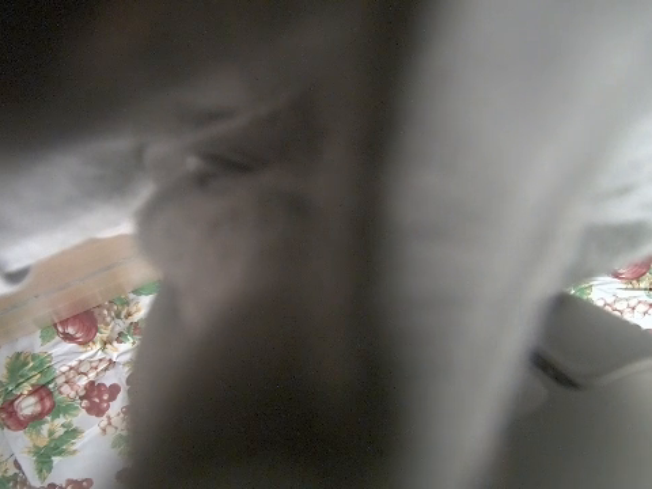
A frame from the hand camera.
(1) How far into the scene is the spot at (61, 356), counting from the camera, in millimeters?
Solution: Depth: 531 mm.
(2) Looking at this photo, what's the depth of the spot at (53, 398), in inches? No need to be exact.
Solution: It's 21 in away.
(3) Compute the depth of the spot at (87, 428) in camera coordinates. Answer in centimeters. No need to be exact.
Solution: Around 53 cm.
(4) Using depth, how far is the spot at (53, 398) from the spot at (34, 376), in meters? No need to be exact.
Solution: Somewhere around 0.04 m.
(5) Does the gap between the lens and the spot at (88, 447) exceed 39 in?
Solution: nope
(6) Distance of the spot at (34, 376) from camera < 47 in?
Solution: yep
